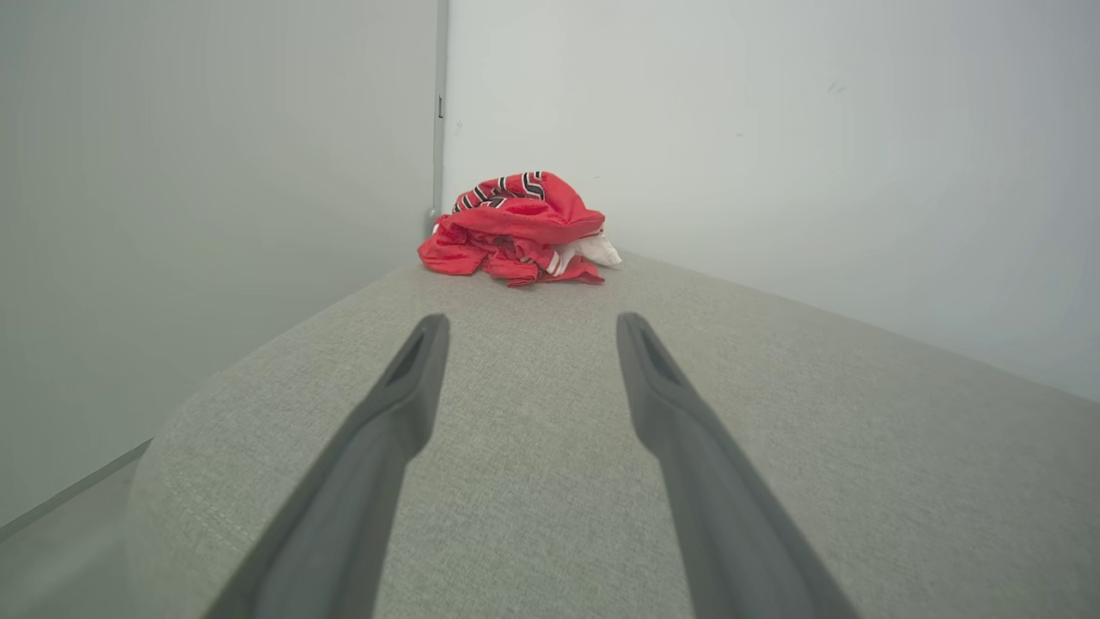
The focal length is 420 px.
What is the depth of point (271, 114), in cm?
53.2
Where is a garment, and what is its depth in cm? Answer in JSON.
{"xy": [516, 227], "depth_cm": 40.4}
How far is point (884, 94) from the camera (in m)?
0.56
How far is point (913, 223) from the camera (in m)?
0.60
